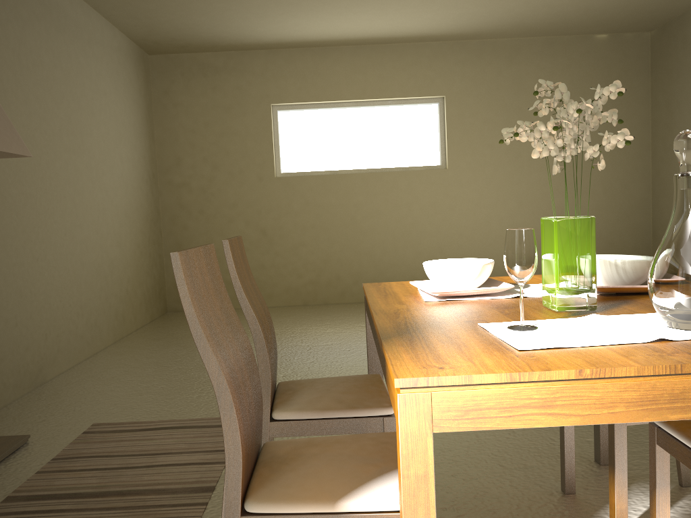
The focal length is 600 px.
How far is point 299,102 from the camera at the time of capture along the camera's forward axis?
22.8 ft

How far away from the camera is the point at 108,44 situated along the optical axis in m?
5.65

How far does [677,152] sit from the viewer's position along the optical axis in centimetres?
128

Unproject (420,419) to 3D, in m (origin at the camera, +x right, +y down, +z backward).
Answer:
(0.13, 0.28, -1.05)

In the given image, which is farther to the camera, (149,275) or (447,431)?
(149,275)

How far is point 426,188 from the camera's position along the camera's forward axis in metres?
7.03

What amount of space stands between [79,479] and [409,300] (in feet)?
5.52

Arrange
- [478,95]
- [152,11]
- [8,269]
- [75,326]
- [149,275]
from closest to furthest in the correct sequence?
[8,269] < [75,326] < [152,11] < [149,275] < [478,95]

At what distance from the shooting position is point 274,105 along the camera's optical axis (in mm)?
7030

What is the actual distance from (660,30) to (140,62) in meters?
5.79

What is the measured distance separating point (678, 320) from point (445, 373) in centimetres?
58

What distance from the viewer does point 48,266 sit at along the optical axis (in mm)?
4274

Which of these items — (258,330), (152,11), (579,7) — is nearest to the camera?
(258,330)

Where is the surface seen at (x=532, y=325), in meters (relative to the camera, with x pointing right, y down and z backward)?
(0.44, 0.16, -1.41)

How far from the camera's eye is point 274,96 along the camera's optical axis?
22.7 feet

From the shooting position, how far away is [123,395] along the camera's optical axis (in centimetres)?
377

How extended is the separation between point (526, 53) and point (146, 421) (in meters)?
5.85

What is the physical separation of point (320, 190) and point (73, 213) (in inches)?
118

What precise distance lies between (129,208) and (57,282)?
1722 mm

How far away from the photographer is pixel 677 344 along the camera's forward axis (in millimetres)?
1184

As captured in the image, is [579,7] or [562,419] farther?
[579,7]

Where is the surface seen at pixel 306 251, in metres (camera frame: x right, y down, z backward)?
(-0.47, -0.09, -7.07)

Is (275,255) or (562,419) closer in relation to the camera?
(562,419)
